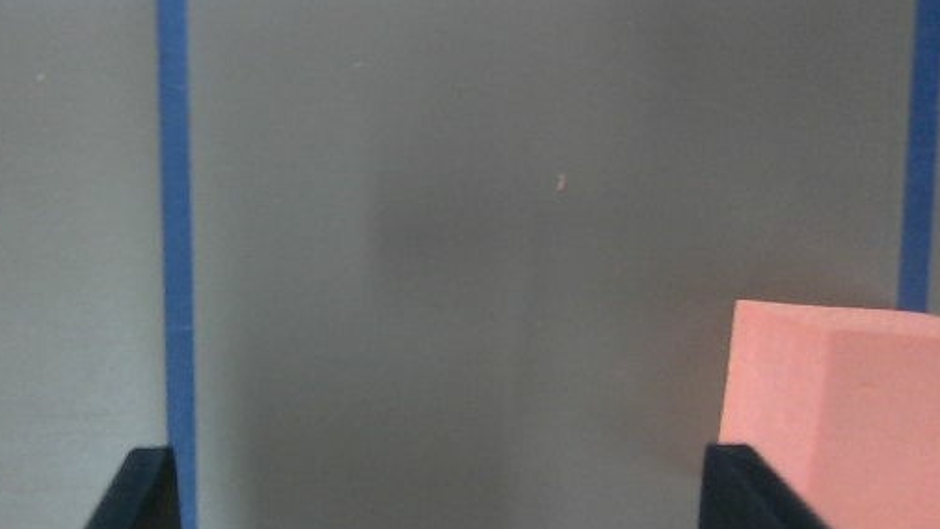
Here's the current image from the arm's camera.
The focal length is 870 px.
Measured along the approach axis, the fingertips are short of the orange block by 70 mm.
